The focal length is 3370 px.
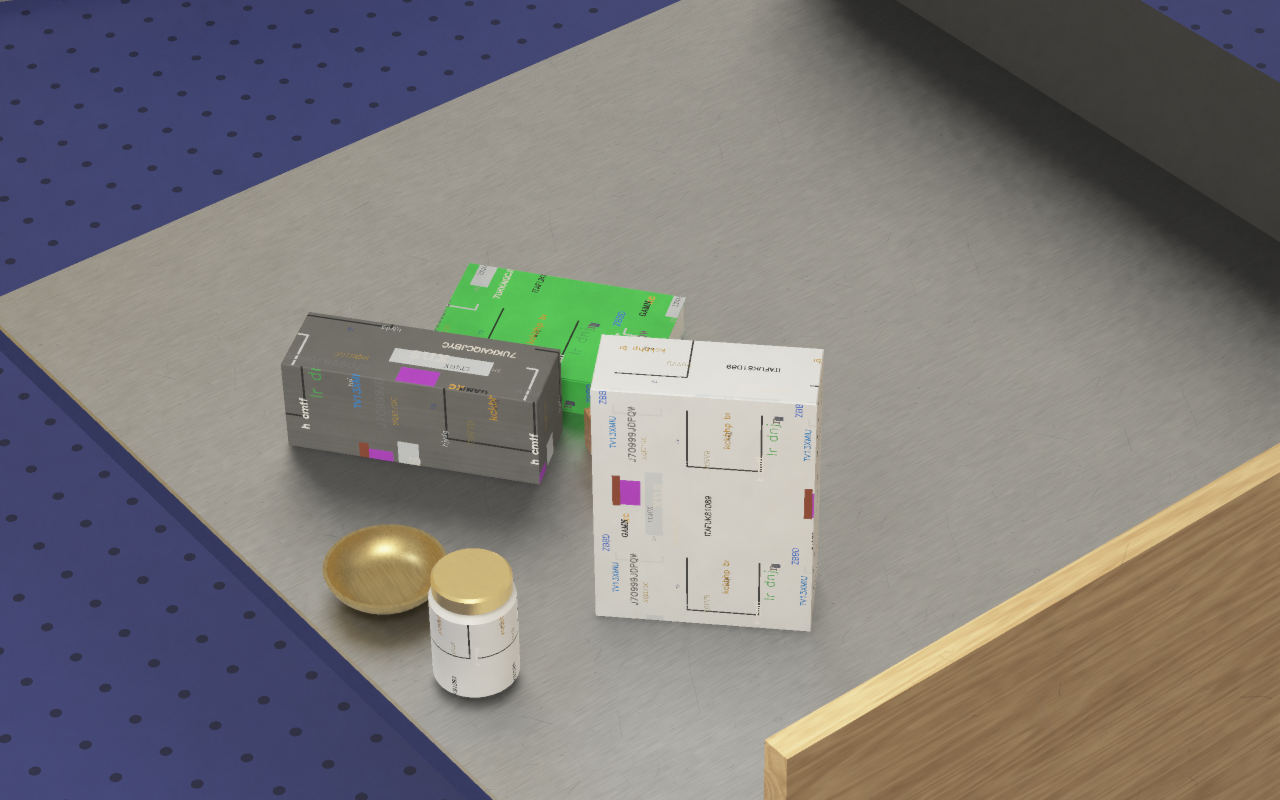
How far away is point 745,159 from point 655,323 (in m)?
0.284

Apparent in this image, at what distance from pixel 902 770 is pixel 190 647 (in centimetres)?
148.7

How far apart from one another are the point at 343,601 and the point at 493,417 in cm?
19.5

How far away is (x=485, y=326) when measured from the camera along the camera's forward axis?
8.778 ft

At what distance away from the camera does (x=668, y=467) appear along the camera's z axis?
2362 millimetres

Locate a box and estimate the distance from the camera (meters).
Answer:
(706,481), 2.366 meters

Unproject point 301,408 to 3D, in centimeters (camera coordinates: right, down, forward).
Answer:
(-25.9, 0.7, 258.6)

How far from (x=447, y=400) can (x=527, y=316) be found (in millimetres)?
166

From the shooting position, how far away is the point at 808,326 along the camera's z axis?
272.4 centimetres

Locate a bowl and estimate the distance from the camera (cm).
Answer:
(382, 568), 249.7 cm

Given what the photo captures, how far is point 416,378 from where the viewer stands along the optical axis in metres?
2.547

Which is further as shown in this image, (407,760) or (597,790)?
(407,760)

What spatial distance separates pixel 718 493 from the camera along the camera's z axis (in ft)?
7.779

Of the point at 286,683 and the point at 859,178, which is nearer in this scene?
the point at 859,178

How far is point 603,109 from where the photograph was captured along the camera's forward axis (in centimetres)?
296.8

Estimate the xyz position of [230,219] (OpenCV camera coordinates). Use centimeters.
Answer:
(-34.5, -15.2, 284.6)

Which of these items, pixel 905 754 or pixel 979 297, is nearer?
pixel 905 754

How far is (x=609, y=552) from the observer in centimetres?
241.9

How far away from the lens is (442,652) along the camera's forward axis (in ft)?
7.780
